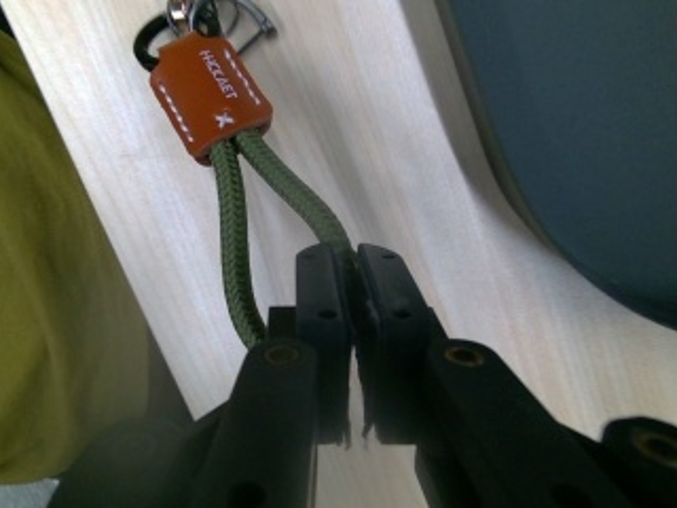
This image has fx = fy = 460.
Depth to the surface at (104, 394), please. Tell me briefly. Its depth is about 246 millimeters.
Depth to the surface at (455, 382), please. Tell me briefly. Its depth is about 66 millimeters.
Depth to the surface at (94, 373), please. Tell me briefly. Its depth is about 238 millimeters.
Depth to the surface at (504, 271), please. Tell me briefly. Its depth is about 158 millimeters.
Depth to the surface at (521, 195), please. Tell me briefly. Its depth is about 134 millimeters.
